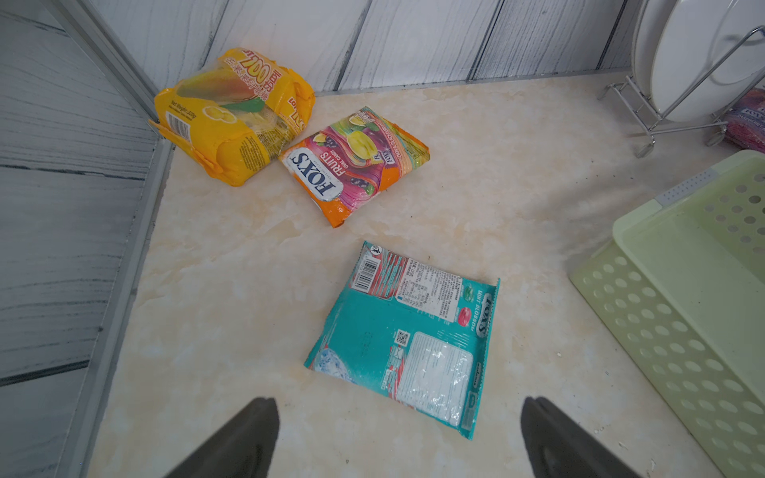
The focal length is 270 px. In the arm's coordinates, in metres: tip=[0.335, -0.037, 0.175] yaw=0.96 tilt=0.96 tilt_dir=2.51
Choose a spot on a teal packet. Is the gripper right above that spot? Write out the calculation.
Teal packet: at (405, 335)
Where the gripper would land: (387, 404)
Gap right in the picture ≈ 0.016 m
Gap up in the picture ≈ 0.054 m
Picture right, in the arm's axes = (cos(yaw), sin(yaw)) = (cos(0.96), sin(0.96)) = (0.574, 0.819)
Picture up, in the arm's axes = (-sin(yaw), cos(yaw)) = (-0.819, 0.574)
Move = gap right * picture right + gap up * picture up = 0.016 * (0.574, 0.819) + 0.054 * (-0.819, 0.574) = (-0.035, 0.044) m
Goal = tip + move = (0.335, -0.037) + (-0.035, 0.044) = (0.300, 0.007) m
Length of the move = sqrt((-0.035)^2 + 0.044^2) = 0.056 m
Lined up (within 0.02 m)? 0.056 >= 0.02, so no
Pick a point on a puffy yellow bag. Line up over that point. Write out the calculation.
Puffy yellow bag: at (232, 112)
Where the gripper would land: (387, 404)
Gap right in the picture ≈ -0.190 m
Gap up in the picture ≈ 0.292 m
Picture right, in the arm's axes = (cos(yaw), sin(yaw)) = (cos(0.96), sin(0.96)) = (0.574, 0.819)
Picture up, in the arm's axes = (-sin(yaw), cos(yaw)) = (-0.819, 0.574)
Move = gap right * picture right + gap up * picture up = -0.190 * (0.574, 0.819) + 0.292 * (-0.819, 0.574) = (-0.348, 0.012) m
Goal = tip + move = (0.335, -0.037) + (-0.348, 0.012) = (-0.013, -0.025) m
Length of the move = sqrt((-0.348)^2 + 0.012^2) = 0.348 m
Lined up already (within 0.02 m)? 0.348 >= 0.02, so no
